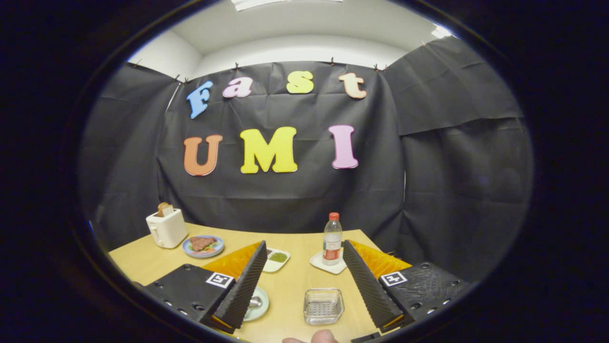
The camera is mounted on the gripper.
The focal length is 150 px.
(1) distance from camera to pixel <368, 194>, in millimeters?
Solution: 954 millimeters
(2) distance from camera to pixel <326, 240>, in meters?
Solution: 0.447 meters
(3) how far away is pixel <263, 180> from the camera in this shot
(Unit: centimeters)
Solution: 88.6 centimeters
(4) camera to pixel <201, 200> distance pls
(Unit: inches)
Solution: 31.5 inches
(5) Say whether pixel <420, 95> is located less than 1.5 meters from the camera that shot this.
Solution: Yes
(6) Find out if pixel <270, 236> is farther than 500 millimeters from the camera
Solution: Yes
